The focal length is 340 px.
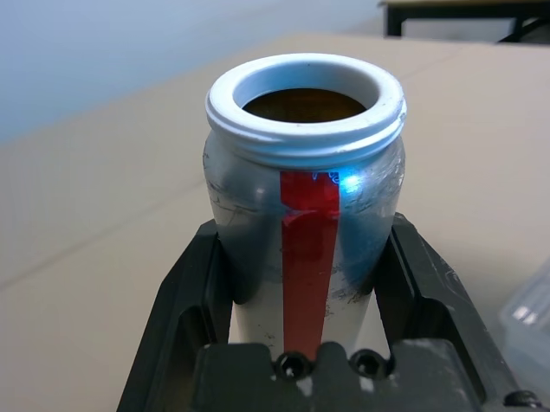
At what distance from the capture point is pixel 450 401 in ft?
0.17

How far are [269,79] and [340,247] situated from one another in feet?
0.17

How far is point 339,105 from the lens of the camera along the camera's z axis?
0.10 meters

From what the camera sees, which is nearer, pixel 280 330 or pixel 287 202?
pixel 287 202

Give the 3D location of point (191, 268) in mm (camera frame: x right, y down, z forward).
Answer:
(-22, 16, 89)

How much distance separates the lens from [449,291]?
7.7 cm

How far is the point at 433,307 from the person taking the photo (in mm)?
76

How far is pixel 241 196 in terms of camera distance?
0.08 metres

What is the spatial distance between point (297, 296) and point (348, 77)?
0.06 m

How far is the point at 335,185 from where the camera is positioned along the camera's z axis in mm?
74

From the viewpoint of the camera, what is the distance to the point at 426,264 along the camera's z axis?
8.5cm

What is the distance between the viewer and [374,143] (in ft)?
0.24

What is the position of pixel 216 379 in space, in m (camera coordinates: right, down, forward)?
(-0.010, 0.030, 0.058)

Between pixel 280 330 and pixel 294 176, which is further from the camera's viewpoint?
pixel 280 330

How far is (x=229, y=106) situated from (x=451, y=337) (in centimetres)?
7.0

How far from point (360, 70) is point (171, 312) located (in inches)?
3.03

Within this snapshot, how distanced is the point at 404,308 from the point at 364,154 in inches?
1.54

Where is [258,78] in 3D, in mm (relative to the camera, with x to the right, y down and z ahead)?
(-5, -35, 95)

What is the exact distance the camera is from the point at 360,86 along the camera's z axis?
0.09 meters

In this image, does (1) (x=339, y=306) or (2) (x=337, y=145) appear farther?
(1) (x=339, y=306)
